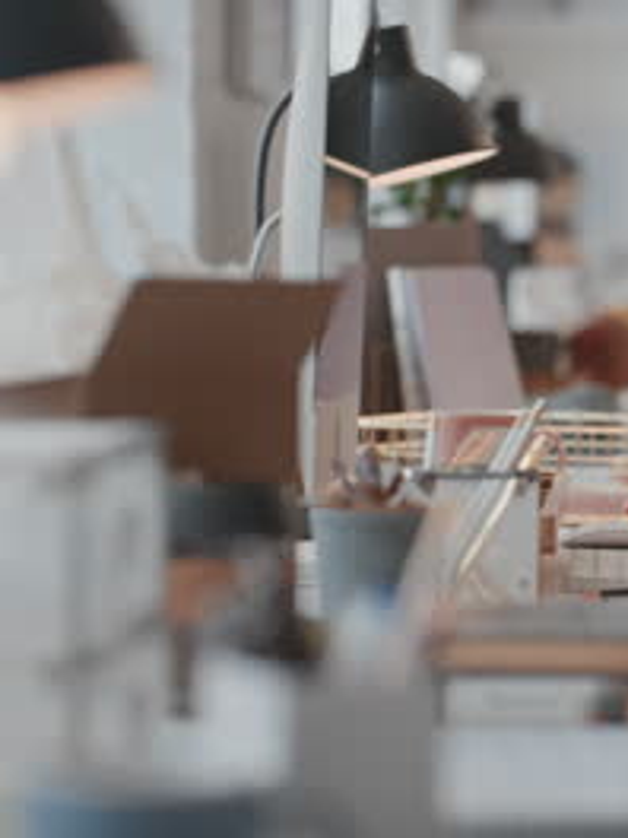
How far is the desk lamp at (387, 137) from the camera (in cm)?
245.0
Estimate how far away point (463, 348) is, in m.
2.84
